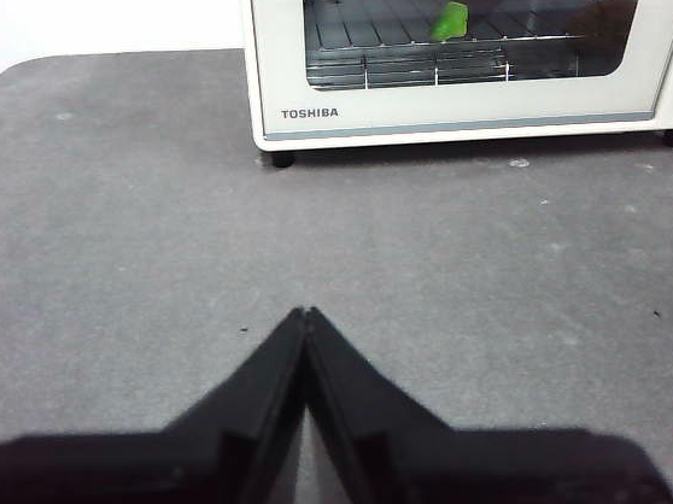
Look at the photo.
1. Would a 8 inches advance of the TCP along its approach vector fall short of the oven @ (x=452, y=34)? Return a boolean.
true
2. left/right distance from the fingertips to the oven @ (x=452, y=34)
right 0.101 meters
